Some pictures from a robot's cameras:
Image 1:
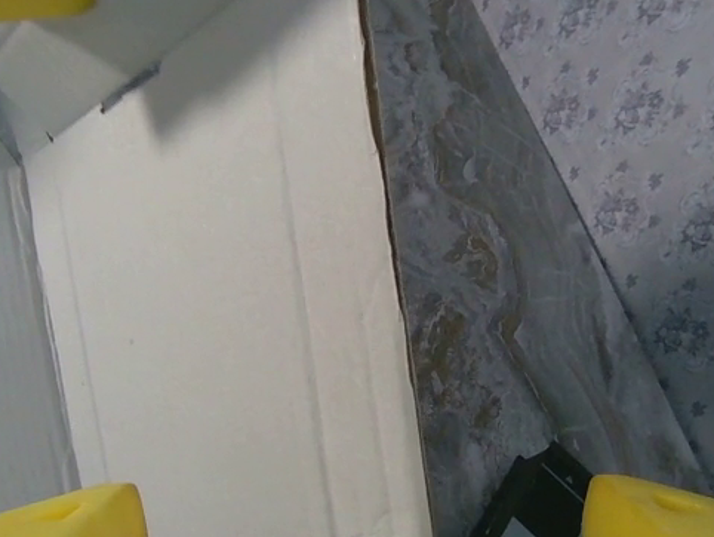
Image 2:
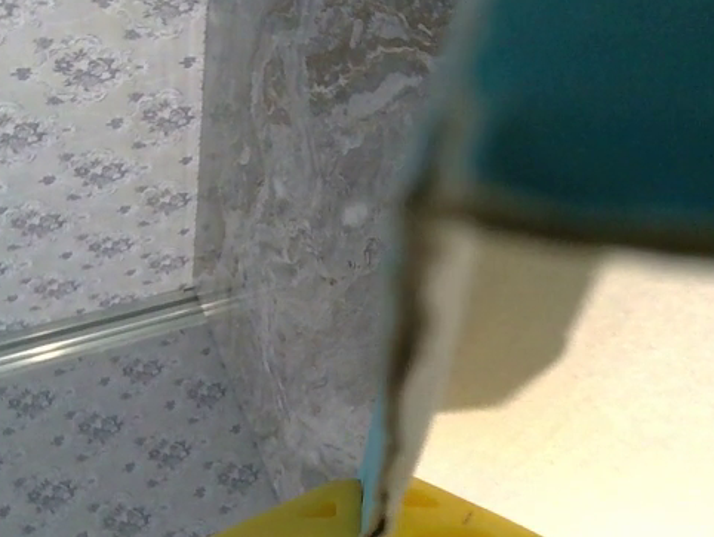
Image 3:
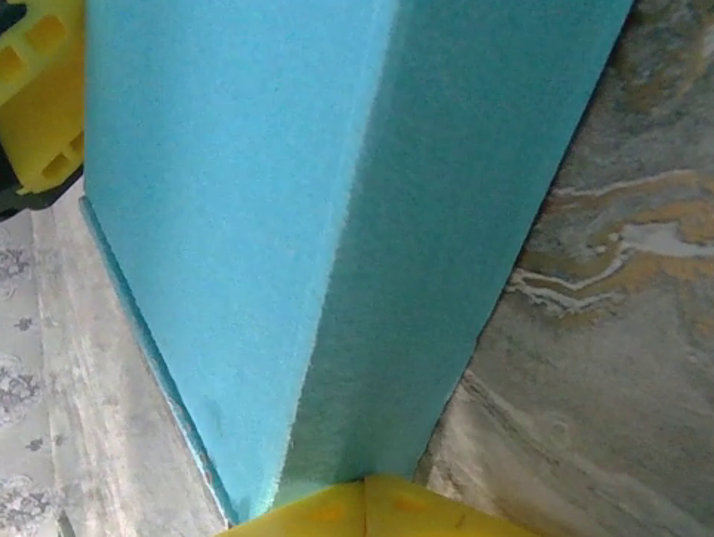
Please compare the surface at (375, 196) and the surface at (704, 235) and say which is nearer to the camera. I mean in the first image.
the surface at (375, 196)
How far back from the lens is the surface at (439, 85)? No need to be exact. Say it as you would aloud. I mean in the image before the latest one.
twenty-five centimetres
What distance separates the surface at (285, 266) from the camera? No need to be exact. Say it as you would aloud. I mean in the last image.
seven centimetres
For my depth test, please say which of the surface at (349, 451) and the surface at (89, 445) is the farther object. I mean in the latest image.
the surface at (89, 445)
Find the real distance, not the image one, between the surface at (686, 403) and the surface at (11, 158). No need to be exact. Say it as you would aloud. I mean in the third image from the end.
forty-nine centimetres
